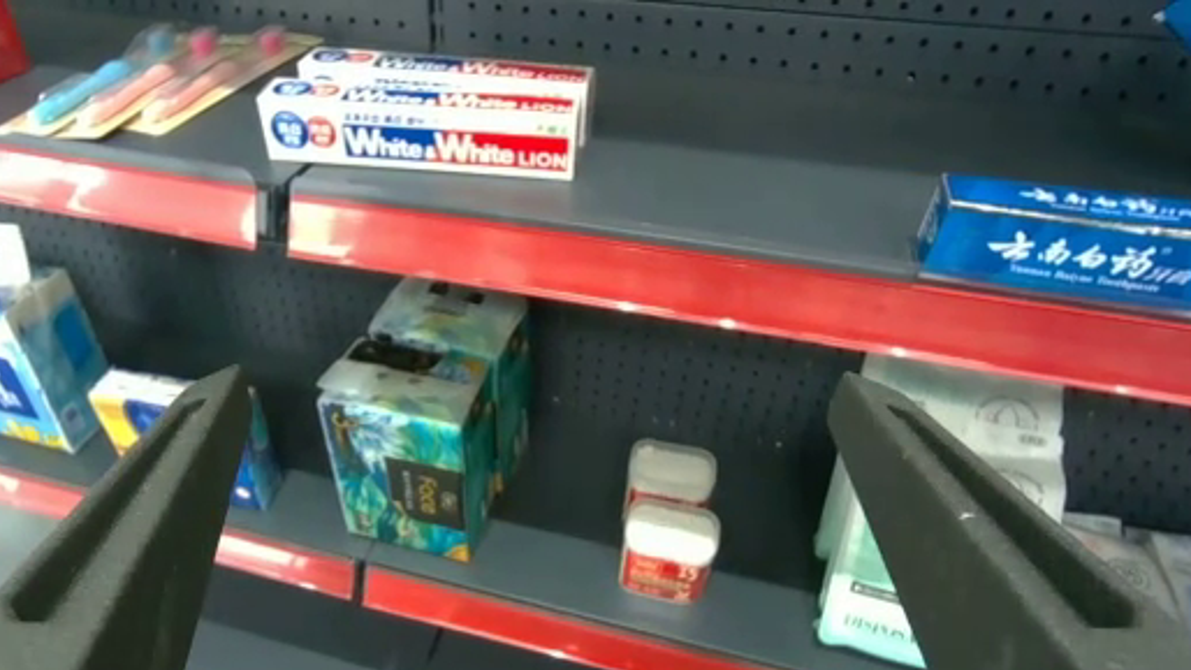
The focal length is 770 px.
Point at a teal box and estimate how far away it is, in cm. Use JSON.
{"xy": [422, 418], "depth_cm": 61.9}
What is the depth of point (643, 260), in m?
0.432
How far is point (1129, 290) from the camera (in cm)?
38.5
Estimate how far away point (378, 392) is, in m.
0.633
